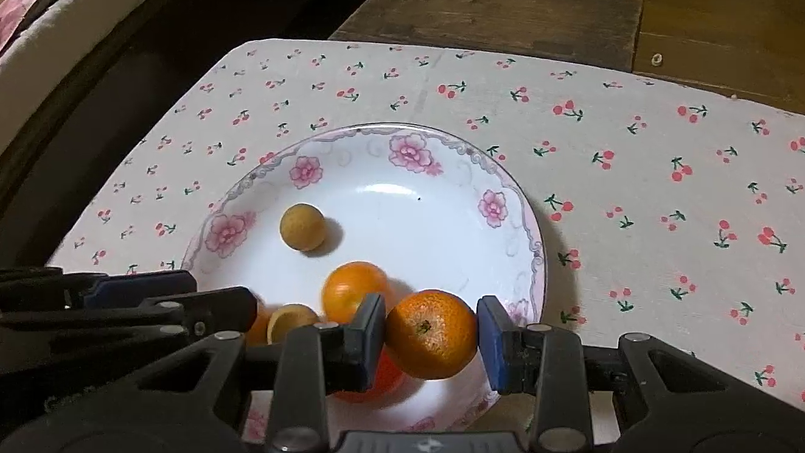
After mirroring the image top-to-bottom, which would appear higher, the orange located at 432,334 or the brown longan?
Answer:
The orange.
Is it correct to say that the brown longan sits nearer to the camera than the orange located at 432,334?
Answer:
No.
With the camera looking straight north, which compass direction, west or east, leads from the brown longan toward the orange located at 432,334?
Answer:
East.
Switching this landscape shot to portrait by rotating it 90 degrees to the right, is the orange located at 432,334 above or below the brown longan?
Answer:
Below.
